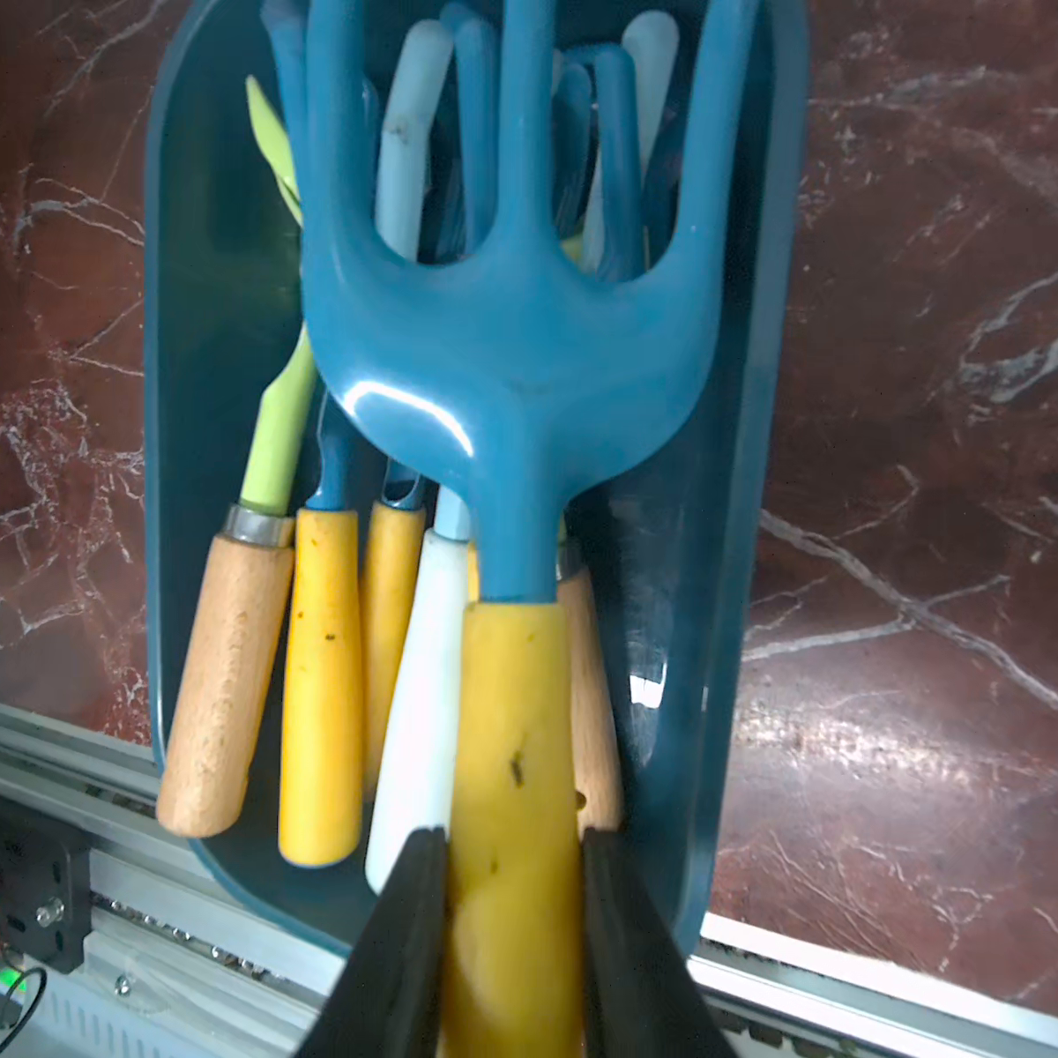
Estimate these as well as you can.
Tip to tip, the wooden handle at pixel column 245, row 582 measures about 7.9 centimeters.
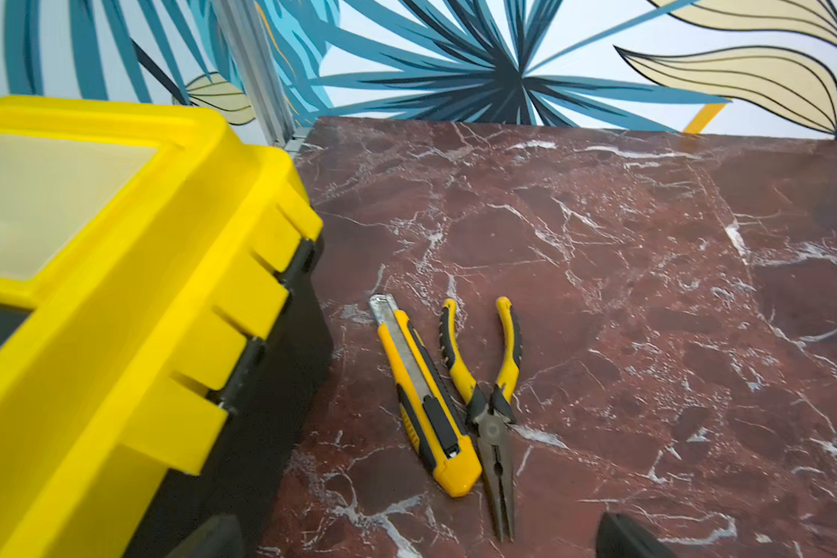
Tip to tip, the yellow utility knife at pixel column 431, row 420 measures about 15.8 centimeters.
